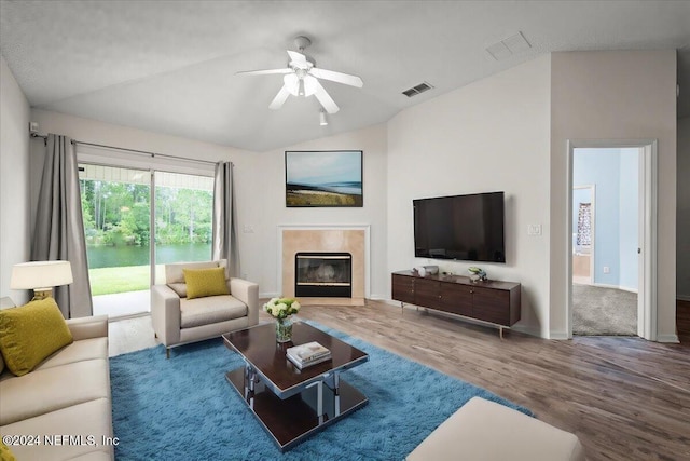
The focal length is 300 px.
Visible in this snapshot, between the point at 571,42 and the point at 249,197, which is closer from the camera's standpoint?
the point at 571,42

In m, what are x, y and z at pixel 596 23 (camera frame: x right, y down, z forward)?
(2.28, -1.87, 2.68)

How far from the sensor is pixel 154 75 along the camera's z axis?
3133 mm

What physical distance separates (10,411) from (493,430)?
220 centimetres

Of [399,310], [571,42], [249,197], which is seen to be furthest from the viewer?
[249,197]

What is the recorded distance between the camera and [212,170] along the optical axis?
496cm

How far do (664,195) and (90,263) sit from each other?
682 cm

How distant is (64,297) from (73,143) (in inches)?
73.8

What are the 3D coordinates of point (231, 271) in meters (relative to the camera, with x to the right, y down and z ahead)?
(-1.91, 0.69, 4.98)

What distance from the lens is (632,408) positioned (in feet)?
6.72

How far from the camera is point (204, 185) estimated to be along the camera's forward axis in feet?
16.3

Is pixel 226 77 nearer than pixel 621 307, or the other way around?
pixel 226 77

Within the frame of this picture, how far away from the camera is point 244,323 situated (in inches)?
129

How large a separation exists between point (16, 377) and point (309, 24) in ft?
10.6

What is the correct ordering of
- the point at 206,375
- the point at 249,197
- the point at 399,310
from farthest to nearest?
the point at 249,197, the point at 399,310, the point at 206,375

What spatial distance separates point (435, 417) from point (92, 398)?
1975 millimetres

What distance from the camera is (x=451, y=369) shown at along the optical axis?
260cm

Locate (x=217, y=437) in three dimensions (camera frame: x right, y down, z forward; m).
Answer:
(-0.76, 1.24, 1.77)

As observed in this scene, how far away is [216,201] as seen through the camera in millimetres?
4910

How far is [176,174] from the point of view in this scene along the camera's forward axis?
4.67 metres

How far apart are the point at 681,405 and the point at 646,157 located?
2428 mm

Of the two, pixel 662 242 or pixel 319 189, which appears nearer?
pixel 662 242

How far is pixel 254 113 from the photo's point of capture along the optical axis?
4.18m
